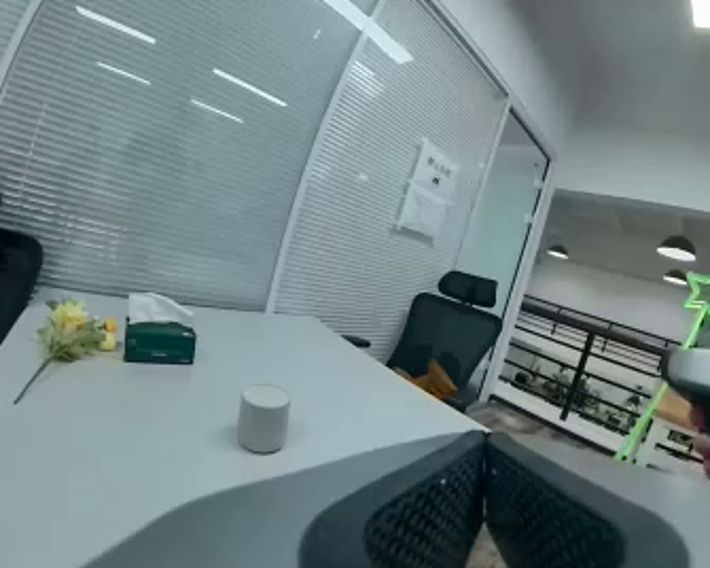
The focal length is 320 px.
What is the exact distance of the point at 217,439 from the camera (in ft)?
1.787

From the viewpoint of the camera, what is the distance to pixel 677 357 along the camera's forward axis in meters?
0.130

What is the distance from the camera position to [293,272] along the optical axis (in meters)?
1.390

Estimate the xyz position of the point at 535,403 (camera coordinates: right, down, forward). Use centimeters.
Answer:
(155.2, 112.7, 246.7)

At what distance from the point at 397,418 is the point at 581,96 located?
134.77 inches

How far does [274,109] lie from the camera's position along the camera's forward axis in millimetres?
1164

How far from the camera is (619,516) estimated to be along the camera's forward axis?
0.043m

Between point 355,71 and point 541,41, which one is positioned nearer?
point 355,71

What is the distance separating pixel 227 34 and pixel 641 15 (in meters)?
2.862

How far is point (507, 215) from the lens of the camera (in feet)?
7.307

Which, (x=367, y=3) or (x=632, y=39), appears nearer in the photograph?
(x=367, y=3)

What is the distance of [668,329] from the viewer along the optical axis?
3.130 m

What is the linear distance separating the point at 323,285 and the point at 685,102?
3220 mm

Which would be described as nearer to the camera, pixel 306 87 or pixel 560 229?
pixel 306 87

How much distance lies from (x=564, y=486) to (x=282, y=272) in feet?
4.418

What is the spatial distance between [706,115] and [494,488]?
332.3cm

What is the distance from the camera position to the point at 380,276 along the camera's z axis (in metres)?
1.646

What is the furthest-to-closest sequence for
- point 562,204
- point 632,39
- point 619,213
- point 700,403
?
point 562,204
point 619,213
point 632,39
point 700,403

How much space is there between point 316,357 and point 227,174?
0.700 m

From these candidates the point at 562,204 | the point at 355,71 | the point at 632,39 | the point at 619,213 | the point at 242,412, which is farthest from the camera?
the point at 562,204

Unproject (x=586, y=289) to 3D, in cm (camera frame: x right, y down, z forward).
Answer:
(367.1, 10.1, 423.9)

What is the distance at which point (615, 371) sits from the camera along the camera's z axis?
2657 millimetres

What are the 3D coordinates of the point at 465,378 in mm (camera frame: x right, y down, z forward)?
(495, 453, 1412)
